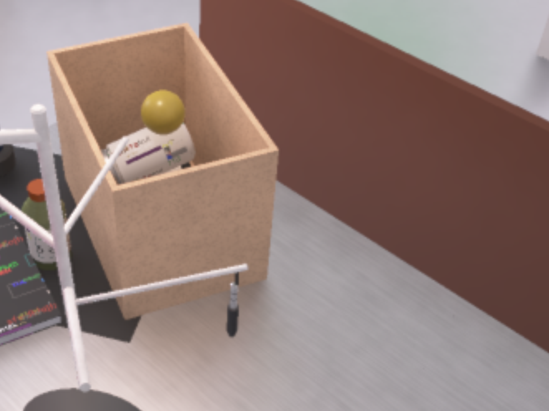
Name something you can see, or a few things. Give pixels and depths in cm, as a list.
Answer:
- ball (163, 111): 105.8 cm
- jar (150, 154): 109.7 cm

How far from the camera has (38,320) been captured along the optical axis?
1.026 metres

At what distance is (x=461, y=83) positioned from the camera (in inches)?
47.94

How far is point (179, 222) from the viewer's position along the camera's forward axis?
987 millimetres

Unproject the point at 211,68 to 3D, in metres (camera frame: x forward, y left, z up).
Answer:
(1.106, 0.083, 0.178)

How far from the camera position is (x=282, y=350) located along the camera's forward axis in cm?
104.1

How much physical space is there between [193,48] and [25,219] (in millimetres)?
510

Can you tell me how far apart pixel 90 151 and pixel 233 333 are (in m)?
0.337

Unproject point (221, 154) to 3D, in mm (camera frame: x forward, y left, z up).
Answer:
(1154, 73, 69)

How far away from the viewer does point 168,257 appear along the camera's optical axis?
101.7 cm

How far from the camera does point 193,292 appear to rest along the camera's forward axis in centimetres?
108.0

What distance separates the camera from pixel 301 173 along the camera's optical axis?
1.534m

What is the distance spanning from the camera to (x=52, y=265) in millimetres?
1108
